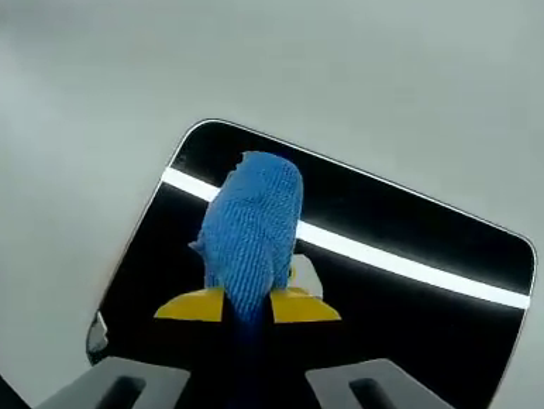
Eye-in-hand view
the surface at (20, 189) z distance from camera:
0.15 metres
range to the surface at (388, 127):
0.16 metres
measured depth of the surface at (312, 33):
0.17 metres
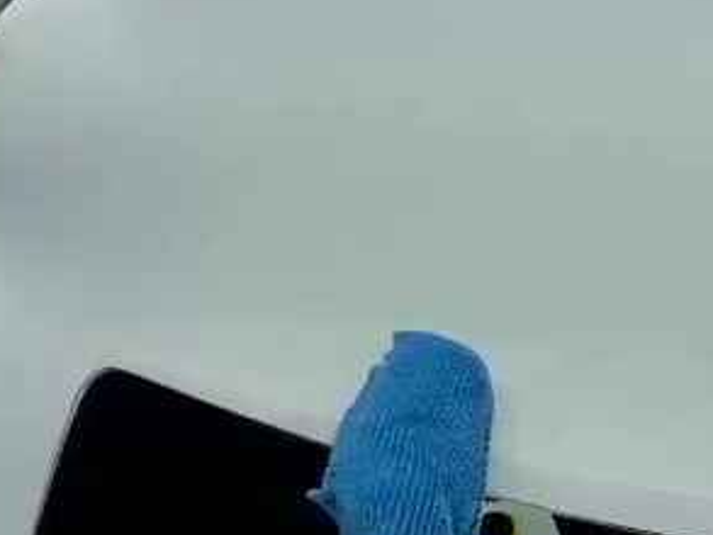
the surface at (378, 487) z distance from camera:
0.10 metres
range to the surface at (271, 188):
0.22 metres
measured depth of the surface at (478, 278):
0.18 metres
